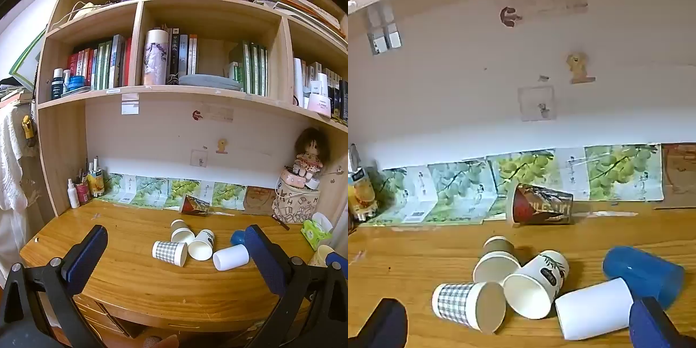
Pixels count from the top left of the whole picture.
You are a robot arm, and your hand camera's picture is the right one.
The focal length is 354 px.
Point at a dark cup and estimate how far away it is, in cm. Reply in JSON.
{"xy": [541, 203], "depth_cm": 62.2}
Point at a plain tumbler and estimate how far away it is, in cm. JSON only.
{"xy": [595, 309], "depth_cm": 39.4}
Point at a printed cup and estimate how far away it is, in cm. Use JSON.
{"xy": [536, 283], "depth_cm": 43.5}
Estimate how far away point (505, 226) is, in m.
0.69
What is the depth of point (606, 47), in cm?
57.7
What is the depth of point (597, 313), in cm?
39.2
